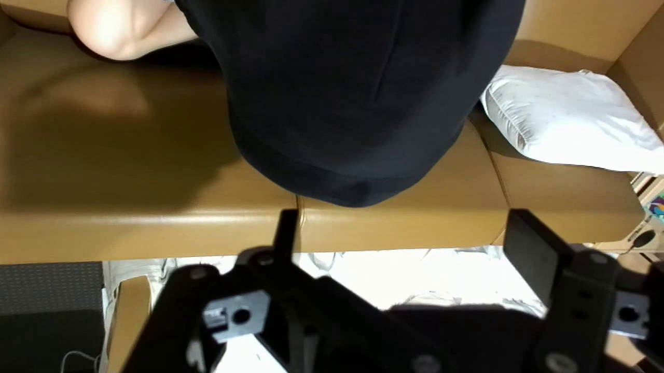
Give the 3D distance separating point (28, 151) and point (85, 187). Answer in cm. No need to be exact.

11

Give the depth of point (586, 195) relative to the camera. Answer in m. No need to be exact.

1.17

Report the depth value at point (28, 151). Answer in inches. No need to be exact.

24

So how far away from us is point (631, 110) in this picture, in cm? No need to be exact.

120

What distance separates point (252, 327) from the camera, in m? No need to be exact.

0.12

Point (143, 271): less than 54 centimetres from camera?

no

